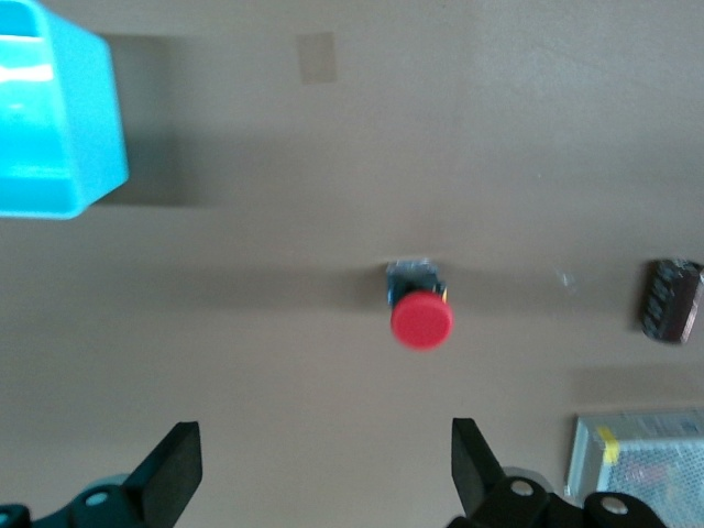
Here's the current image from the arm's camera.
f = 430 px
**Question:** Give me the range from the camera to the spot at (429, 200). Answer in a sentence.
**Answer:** The spot at (429, 200) sits about 12.2 inches away.

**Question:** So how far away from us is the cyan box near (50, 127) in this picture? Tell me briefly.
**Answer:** Somewhere near 11.4 inches.

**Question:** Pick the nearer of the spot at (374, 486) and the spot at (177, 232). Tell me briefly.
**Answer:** The spot at (177, 232), I think.

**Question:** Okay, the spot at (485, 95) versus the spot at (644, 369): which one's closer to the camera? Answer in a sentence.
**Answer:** The spot at (485, 95) is closer to the camera.

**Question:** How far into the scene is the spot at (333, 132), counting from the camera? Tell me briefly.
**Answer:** 11.5 inches.

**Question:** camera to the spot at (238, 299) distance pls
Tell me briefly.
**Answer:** About 13.2 inches.

